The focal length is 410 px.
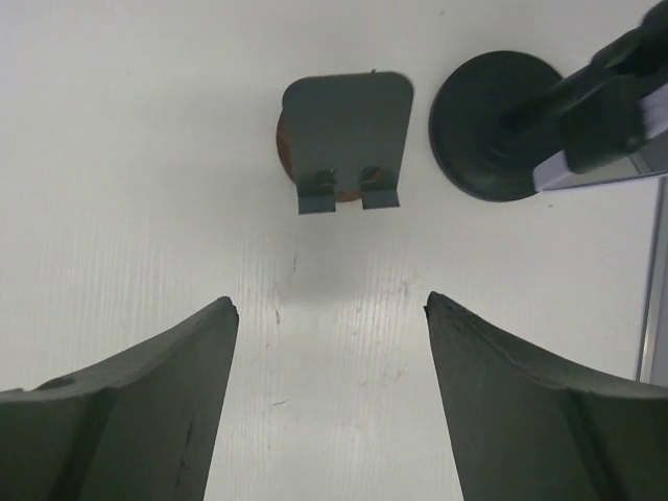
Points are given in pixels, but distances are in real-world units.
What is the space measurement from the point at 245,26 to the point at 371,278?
210 millimetres

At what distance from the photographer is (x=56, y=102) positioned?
0.30 metres

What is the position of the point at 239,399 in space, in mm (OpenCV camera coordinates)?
(-74, 110, 313)

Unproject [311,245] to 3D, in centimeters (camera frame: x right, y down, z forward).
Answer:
(-1.8, -0.8, 31.0)

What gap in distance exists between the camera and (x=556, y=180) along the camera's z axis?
18.3 centimetres

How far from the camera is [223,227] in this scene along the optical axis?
1.006 ft

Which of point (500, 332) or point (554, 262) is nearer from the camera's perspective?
point (500, 332)

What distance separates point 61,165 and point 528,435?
344 mm

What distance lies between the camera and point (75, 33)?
29.5 centimetres

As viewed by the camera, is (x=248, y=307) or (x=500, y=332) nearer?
(x=500, y=332)

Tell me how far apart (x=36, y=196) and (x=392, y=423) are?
0.32m

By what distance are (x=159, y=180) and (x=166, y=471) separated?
25.7cm

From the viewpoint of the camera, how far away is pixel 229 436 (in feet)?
1.03

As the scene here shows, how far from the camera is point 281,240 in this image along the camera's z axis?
309 mm

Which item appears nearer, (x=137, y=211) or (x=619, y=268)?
(x=137, y=211)

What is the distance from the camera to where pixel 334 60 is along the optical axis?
1.000 feet

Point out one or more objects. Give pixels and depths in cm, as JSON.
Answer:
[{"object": "black disc", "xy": [485, 130], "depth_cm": 29.8}, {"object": "phone stand", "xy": [347, 130], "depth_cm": 22.5}]

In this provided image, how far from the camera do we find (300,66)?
30.4 centimetres
